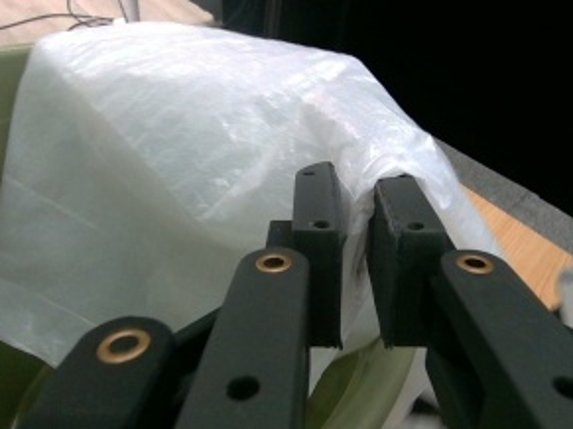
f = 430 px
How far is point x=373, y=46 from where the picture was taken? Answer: 142.9 centimetres
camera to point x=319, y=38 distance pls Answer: 160.4 centimetres
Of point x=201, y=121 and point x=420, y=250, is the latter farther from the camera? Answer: nope
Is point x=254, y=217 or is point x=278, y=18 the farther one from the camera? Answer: point x=278, y=18
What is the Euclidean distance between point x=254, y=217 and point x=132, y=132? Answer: 5.8 centimetres
